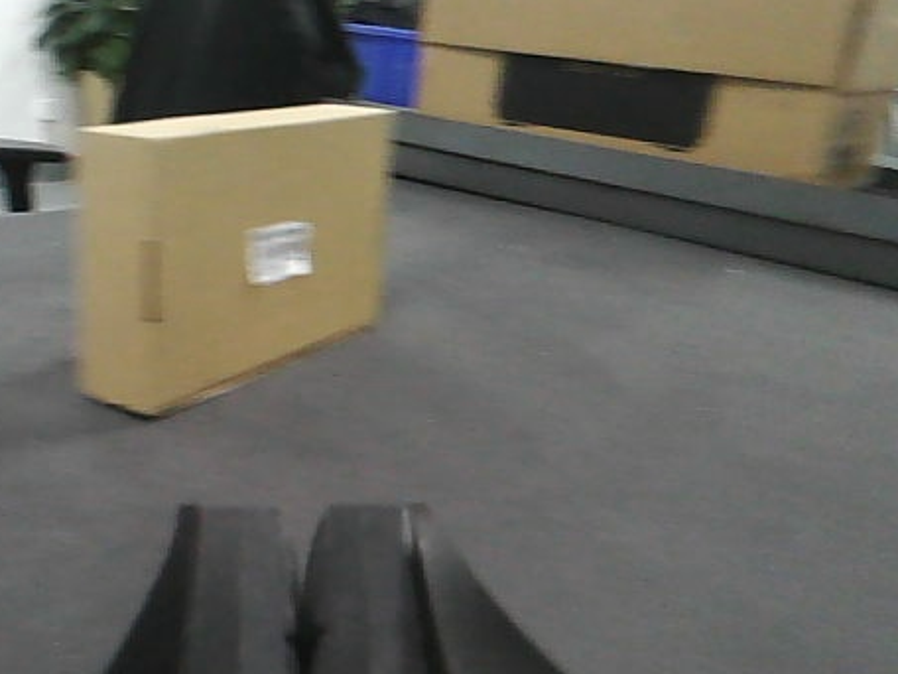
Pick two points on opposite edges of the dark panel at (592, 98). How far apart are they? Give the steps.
Real size: about 23.7 cm
Opposite edges: (500, 85), (705, 114)
Apparent size = sqrt((705 - 500)^2 + (114 - 85)^2) = 207 px
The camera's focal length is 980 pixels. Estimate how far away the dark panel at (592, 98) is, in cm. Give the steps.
Distance = focal length * real size / apparent size = 980 * 23.7 / 207 = 112.2 cm
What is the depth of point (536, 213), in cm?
103.5
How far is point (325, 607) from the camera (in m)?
0.097
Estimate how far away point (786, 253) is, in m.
0.938
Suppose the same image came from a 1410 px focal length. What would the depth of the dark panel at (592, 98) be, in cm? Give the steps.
Distance = focal length * real size / apparent size = 1410 * 23.7 / 207 = 161.4 cm
